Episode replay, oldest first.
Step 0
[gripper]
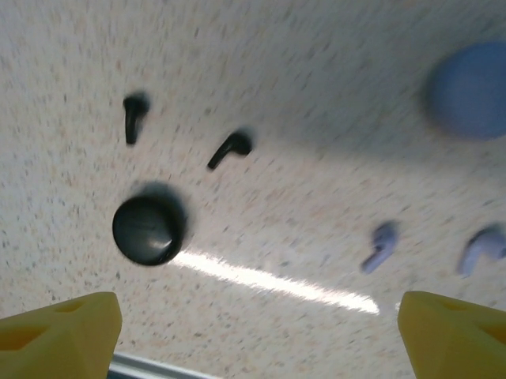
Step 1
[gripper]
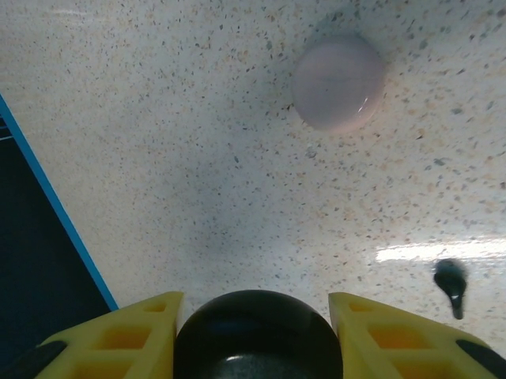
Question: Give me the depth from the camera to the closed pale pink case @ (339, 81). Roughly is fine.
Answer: 15 cm

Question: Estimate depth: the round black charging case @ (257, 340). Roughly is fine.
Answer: 7 cm

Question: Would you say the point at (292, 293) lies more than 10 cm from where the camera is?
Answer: yes

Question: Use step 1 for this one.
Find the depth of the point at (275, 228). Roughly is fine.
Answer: 24 cm

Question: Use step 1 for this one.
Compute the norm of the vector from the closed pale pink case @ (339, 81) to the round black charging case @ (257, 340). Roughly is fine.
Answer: 13 cm

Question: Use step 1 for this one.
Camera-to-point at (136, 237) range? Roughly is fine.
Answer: 39 cm

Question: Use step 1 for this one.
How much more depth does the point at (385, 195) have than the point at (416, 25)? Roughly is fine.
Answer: 4 cm

